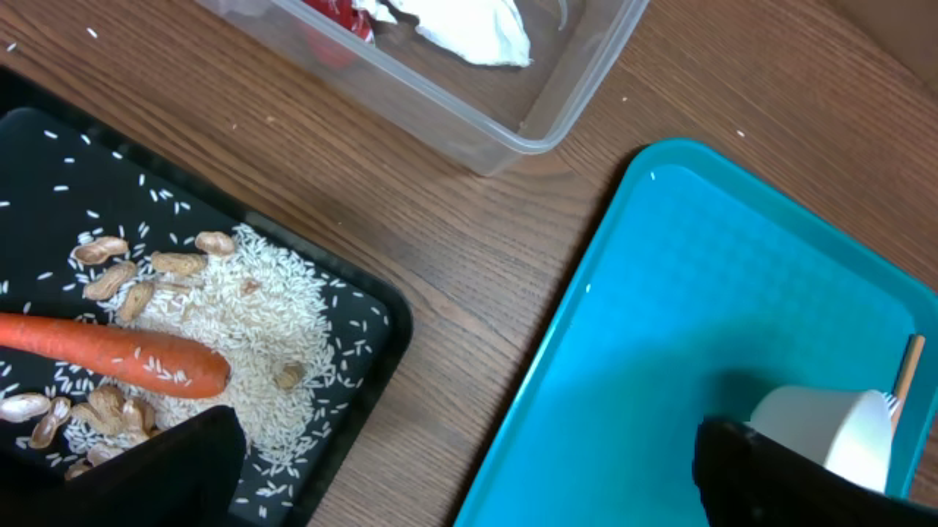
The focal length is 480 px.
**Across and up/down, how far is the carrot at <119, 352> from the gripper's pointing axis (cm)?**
left by 18.7 / down by 8.0

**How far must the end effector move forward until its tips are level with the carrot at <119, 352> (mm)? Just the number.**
134

